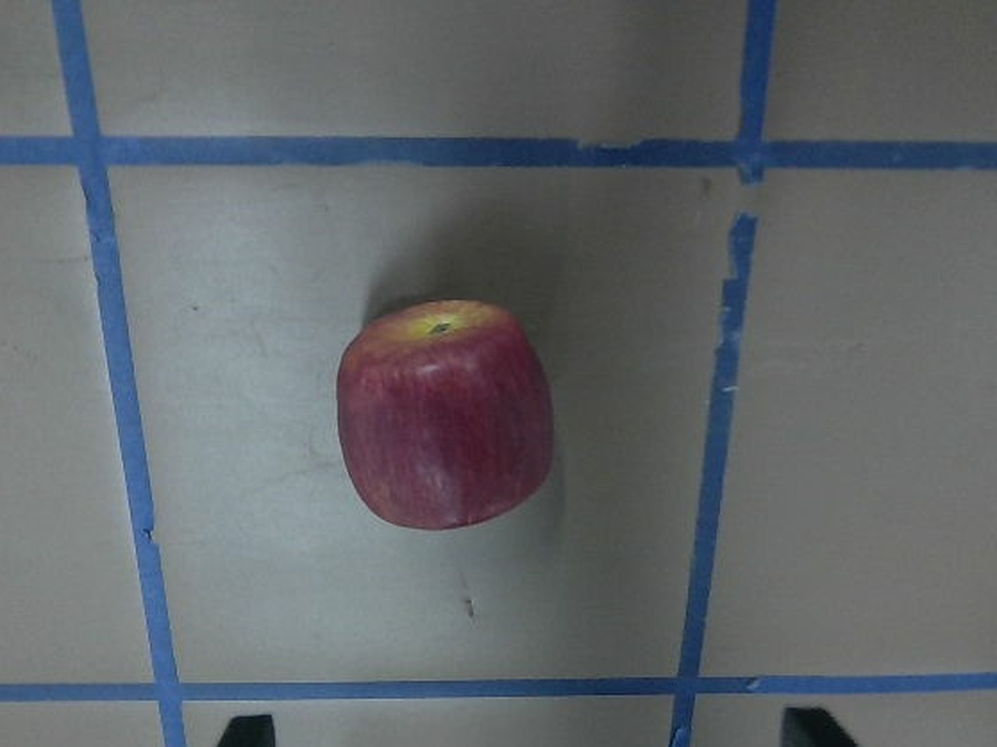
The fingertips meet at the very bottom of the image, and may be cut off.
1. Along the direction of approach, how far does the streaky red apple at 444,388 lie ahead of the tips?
10.5 cm forward.
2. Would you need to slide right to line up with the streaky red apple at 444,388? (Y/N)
N.
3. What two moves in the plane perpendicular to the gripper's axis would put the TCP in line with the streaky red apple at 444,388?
1.8 cm left, then 6.0 cm up.
